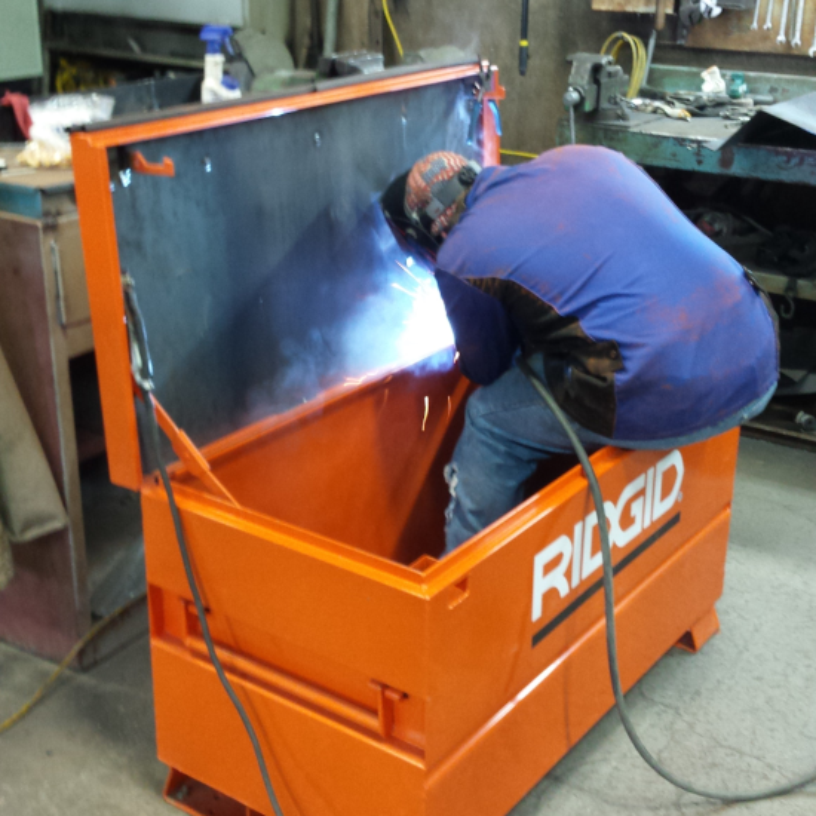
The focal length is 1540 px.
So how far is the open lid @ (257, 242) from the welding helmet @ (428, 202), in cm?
43 centimeters

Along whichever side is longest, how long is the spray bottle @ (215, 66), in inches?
9 inches

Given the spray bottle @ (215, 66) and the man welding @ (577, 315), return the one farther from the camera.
the spray bottle

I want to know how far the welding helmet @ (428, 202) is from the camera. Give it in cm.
372 centimeters

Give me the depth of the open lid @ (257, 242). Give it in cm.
361 centimeters

